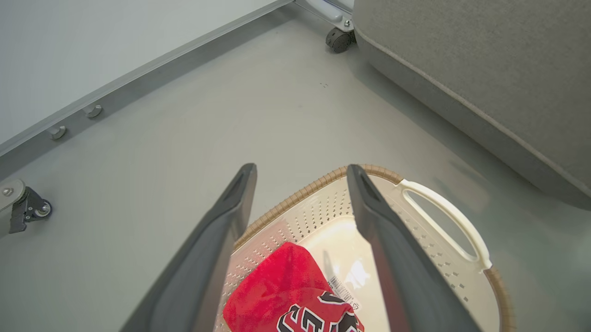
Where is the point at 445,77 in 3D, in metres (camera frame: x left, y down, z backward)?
(-0.234, -0.129, -0.349)

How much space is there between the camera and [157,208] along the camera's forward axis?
0.394 meters

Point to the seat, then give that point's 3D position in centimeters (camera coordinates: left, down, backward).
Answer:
(484, 68), at (-25.4, -12.3, -29.6)

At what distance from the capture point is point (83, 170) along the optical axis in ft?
1.414

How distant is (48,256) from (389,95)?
0.714 metres

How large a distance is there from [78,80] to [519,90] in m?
0.705

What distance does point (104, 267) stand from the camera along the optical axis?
350 millimetres

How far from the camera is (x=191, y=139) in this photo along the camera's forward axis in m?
0.456

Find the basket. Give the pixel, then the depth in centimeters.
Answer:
(324, 180), 25.7 centimeters

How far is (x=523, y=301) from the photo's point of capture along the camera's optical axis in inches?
12.15

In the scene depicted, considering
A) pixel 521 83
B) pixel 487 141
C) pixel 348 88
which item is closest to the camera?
pixel 521 83

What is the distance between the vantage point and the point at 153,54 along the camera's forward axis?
0.463 meters

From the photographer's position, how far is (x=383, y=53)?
41.9cm

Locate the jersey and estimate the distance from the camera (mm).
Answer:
(277,286), 266 mm

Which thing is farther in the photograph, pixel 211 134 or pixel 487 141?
pixel 211 134

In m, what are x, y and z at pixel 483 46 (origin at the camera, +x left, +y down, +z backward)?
(-0.242, -0.147, -0.282)

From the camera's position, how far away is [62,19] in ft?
1.093

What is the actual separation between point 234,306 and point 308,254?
105mm

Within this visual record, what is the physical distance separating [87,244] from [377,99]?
24.15 inches

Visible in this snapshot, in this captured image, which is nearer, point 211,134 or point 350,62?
point 211,134
